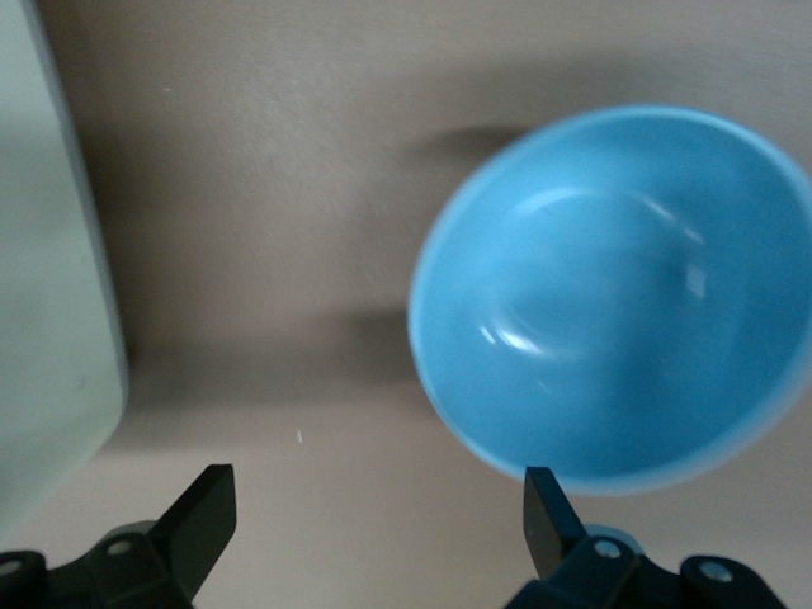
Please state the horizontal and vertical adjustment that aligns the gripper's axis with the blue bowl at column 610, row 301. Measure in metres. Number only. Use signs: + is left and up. -0.10, 0.06
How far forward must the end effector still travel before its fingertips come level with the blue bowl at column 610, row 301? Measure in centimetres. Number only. 5
